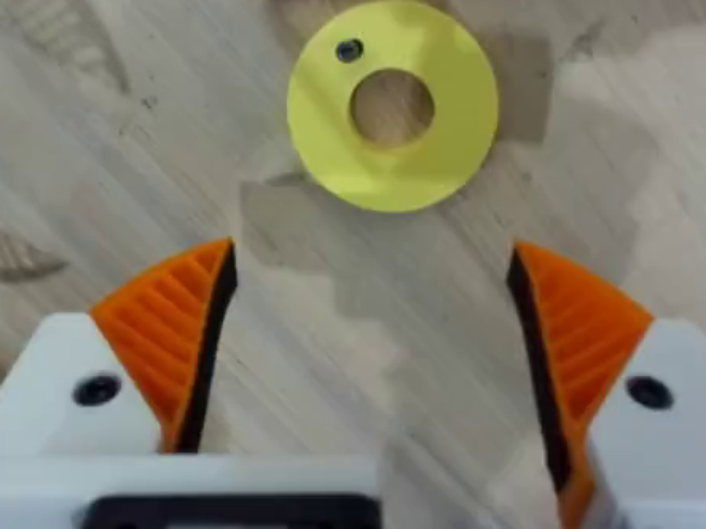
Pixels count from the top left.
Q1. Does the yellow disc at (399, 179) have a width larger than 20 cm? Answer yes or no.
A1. No.

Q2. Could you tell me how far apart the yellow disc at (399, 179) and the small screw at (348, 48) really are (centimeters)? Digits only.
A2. 5.9

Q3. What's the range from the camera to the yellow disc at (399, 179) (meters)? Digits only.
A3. 0.255

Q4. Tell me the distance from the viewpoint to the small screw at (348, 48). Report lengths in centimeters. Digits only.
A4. 23.8

